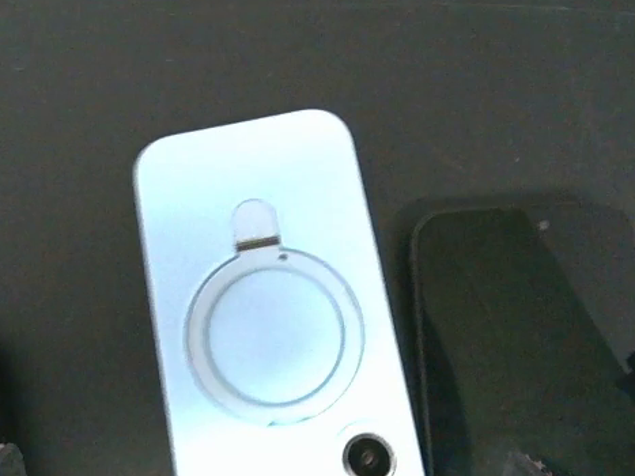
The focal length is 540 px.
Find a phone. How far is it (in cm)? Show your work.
Position in the image: (299, 471)
Endpoints: (160, 373), (393, 334)
Size in pixels = √((393 − 160)² + (373 − 334)²) = 236 px
Actual size ≈ 7.6 cm
Distance = focal length × actual size / size in pixels = 540 × 7.6 / 236 = 17.4 cm
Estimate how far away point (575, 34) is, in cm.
19.1
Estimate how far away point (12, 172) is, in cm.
19.9
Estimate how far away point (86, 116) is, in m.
0.201
